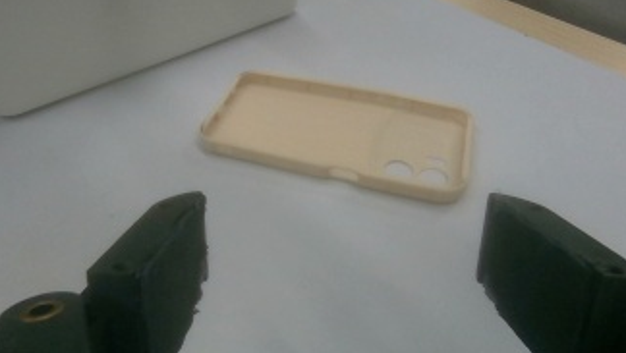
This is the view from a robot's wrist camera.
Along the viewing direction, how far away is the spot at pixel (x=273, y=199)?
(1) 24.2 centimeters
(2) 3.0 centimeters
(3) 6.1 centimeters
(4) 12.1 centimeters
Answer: 1
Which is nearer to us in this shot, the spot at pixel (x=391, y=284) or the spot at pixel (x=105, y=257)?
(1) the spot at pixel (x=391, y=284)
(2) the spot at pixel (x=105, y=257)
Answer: 2
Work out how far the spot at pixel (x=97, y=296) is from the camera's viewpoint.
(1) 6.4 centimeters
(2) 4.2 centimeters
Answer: 1
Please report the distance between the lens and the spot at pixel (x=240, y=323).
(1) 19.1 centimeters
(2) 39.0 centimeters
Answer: 1
